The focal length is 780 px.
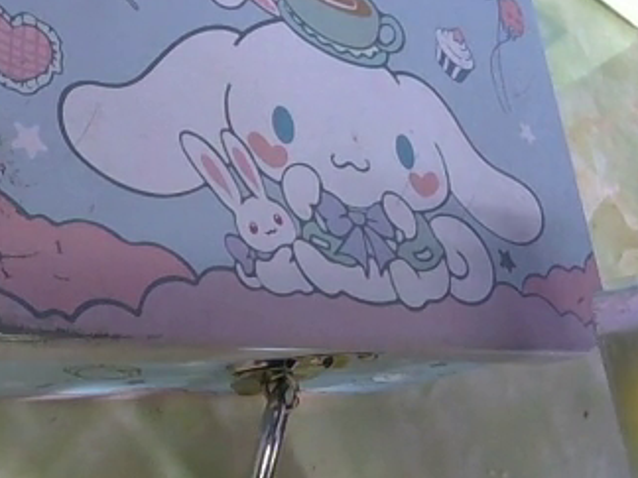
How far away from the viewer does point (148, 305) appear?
0.122 metres

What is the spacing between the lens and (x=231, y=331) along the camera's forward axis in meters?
0.132

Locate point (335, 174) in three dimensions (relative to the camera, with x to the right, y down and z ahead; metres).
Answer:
(0.003, -0.013, 0.163)

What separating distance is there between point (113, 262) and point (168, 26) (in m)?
0.051

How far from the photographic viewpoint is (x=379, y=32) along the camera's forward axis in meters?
0.188

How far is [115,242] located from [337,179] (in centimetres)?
5.6

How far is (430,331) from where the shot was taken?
6.52 inches

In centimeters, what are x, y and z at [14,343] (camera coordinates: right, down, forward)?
(-4.4, 1.5, 10.6)

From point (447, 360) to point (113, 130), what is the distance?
99 mm

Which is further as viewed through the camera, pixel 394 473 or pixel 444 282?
pixel 394 473

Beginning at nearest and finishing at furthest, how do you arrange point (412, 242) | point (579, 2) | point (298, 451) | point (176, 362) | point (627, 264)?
point (176, 362), point (412, 242), point (298, 451), point (627, 264), point (579, 2)

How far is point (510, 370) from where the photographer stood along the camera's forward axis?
303mm

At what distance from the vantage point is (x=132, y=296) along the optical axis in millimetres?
121

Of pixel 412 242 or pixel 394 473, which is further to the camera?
pixel 394 473

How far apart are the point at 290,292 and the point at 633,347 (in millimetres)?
61

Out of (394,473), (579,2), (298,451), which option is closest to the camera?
(298,451)

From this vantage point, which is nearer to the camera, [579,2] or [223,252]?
[223,252]

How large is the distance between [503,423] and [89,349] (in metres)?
0.209

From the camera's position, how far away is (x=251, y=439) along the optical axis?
0.216 m

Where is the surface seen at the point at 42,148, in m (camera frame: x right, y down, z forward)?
(-0.044, -0.015, 0.119)

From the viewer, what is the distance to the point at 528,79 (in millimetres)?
225

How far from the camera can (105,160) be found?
0.413 ft
